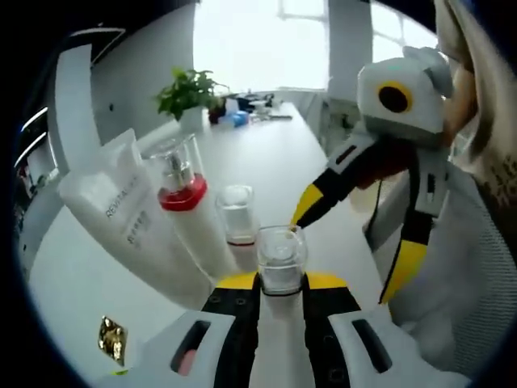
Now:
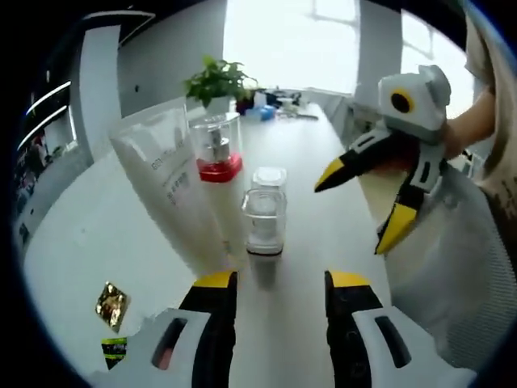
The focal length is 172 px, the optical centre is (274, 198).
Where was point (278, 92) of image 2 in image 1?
[250, 96]
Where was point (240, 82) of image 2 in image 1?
[210, 90]
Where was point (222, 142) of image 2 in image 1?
[183, 167]
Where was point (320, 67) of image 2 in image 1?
[290, 66]
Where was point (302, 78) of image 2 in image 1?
[273, 79]
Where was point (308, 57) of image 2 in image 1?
[278, 57]
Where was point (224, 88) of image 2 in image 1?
[194, 98]
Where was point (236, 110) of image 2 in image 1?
[209, 119]
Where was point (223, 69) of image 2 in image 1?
[193, 79]
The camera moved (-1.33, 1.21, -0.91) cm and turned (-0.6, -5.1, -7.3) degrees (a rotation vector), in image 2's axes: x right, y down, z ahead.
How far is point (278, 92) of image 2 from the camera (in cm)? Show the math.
In image 1: (250, 96)
Lens distortion: too large to triangulate
Estimated depth: about 122.6 cm
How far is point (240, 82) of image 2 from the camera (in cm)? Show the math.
In image 1: (210, 90)
Lens distortion: too large to triangulate
Estimated depth: about 73.7 cm
